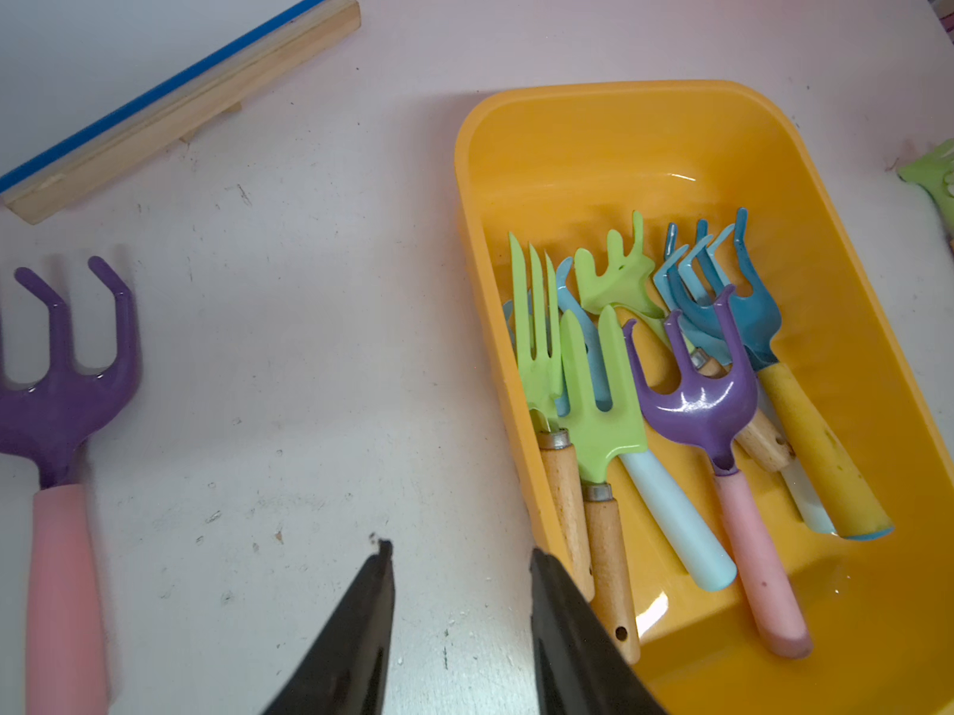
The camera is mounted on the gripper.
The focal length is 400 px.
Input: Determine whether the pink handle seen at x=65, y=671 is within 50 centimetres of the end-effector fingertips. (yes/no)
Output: yes
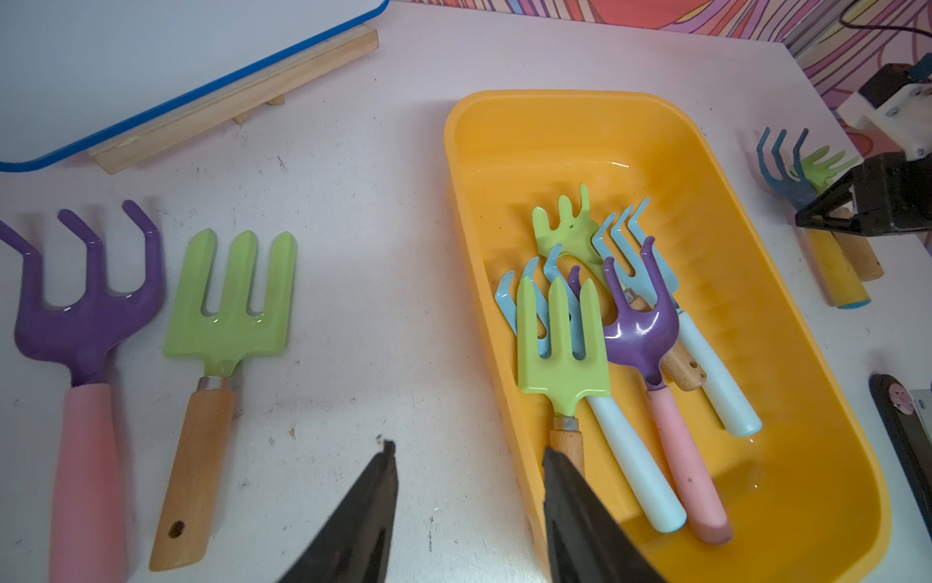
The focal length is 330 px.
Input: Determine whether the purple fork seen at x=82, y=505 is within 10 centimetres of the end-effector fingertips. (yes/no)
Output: no
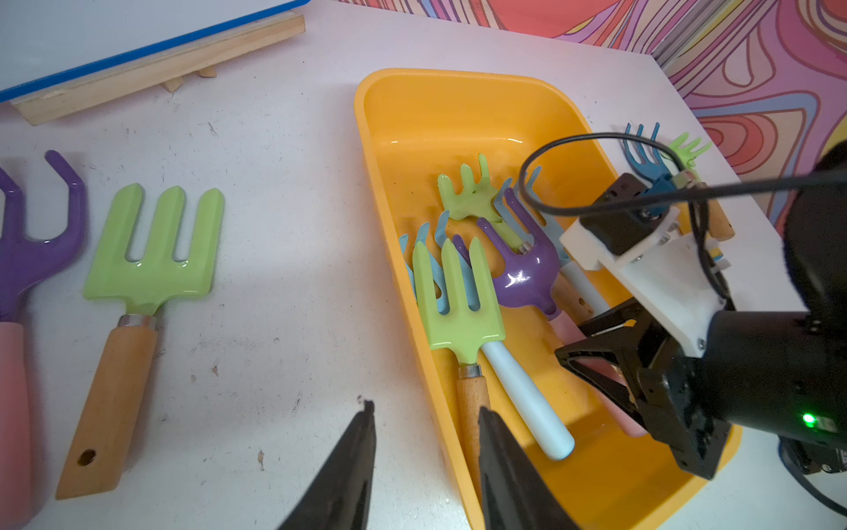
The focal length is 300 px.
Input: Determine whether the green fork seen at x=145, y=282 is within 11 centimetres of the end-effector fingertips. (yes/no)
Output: no
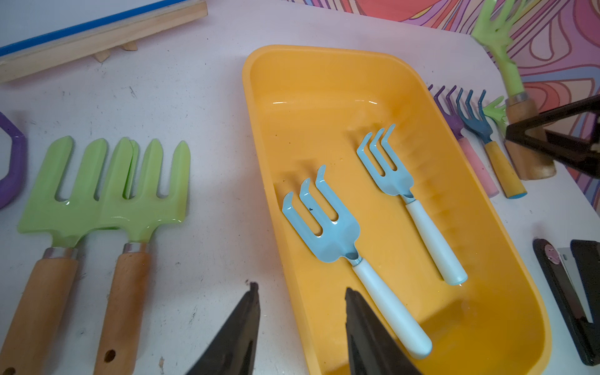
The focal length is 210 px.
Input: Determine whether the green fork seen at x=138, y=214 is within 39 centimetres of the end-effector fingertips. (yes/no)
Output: yes
